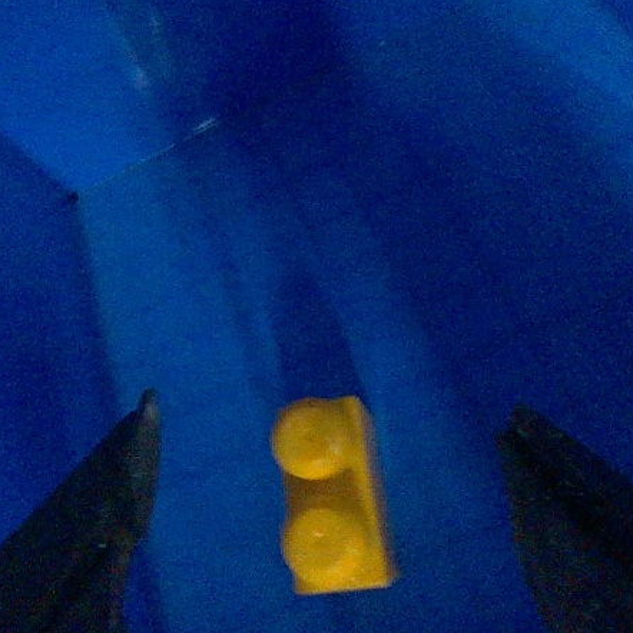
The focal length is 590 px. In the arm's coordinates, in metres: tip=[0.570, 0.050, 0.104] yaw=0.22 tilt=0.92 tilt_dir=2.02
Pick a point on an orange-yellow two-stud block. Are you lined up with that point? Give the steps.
Orange-yellow two-stud block: pixel (331, 494)
Where the gripper would land if it went straight down: (416, 478)
Gap right in the image ≈ -0.025 m
Gap up in the image ≈ -0.007 m
Image right, in the arm's axes = (cos(yaw), sin(yaw)) = (cos(0.22), sin(0.22)) = (0.976, 0.218)
Image up, in the arm's axes = (-sin(yaw), cos(yaw)) = (-0.218, 0.976)
Move = gap right × image right + gap up × image up = -0.025 × (0.976, 0.218) + (-0.007) × (-0.218, 0.976) = (-0.023, -0.012) m
Target = tip + move = (0.570, 0.050) + (-0.023, -0.012) = (0.547, 0.038) m
Length of the move = √((-0.023)² + (-0.012)²) = 0.026 m
Lined up (within 0.02 m)? 0.026 ≥ 0.02, so no
